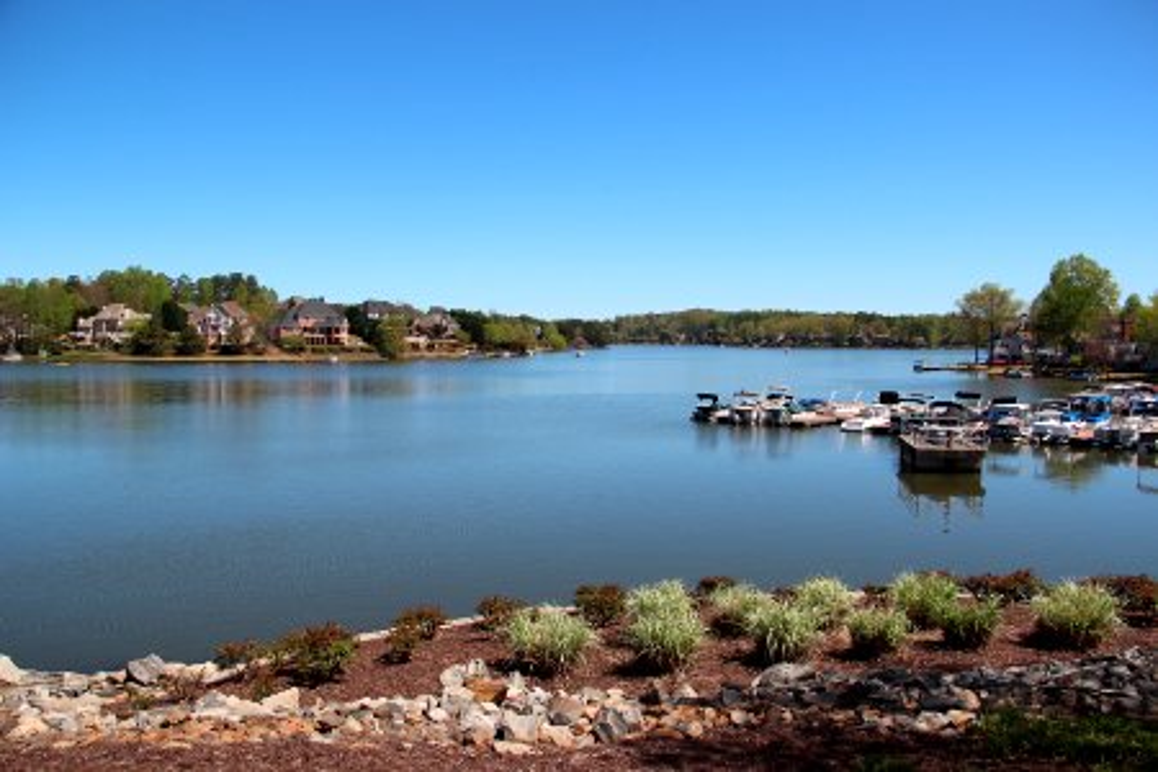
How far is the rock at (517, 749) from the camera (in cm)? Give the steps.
Edge pixels: (493, 747), (535, 750)
Actual size ≈ 38.3 cm
Size in the image = √((535 - 493)² + (750 - 747)²) = 42 px
Focal length ≈ 950 px
Depth = focal length × actual size / size in the image = 950 × 38.3 / 42 = 866.3 cm
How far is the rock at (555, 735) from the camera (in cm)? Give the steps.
Edge pixels: (539, 733), (575, 738)
Actual size ≈ 34.5 cm
Size in the image = √((575 - 539)² + (738 - 733)²) = 36 px
Depth = focal length × actual size / size in the image = 950 × 34.5 / 36 = 910.4 cm
